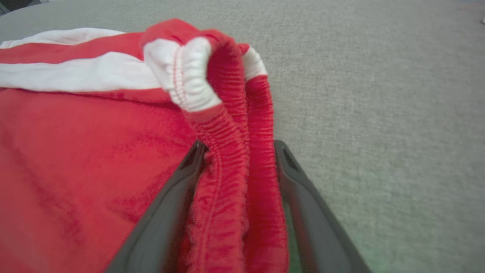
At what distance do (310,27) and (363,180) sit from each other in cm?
12.5

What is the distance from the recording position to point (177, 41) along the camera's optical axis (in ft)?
0.224

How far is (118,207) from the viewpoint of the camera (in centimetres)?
8.6

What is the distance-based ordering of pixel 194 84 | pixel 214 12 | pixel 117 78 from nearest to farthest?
pixel 194 84, pixel 117 78, pixel 214 12

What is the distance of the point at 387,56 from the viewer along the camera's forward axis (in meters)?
0.121

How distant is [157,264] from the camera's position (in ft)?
0.171

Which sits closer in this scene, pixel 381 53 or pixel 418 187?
pixel 418 187

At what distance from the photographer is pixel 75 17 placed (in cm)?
22.2

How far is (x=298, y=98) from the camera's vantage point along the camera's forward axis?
11.0cm

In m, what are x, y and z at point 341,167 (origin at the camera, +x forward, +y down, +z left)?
(0.087, 0.016, -0.048)

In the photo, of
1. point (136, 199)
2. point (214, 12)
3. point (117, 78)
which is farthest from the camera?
point (214, 12)

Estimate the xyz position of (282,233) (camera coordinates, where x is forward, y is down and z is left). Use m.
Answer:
(0.076, 0.041, -0.017)

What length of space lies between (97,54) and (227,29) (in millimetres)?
99

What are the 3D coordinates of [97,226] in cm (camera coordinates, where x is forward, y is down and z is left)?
(8.3, 4.3, 6.6)

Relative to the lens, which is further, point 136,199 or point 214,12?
point 214,12

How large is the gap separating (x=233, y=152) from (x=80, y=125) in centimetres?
10.2

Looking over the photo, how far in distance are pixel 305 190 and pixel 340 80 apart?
0.257ft

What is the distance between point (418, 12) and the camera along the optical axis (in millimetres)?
149

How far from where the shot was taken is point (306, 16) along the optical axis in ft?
0.516

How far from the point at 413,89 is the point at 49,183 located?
0.212m

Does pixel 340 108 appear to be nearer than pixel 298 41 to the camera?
Yes

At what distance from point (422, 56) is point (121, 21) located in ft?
0.887

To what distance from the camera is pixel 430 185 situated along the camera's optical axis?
0.258 feet
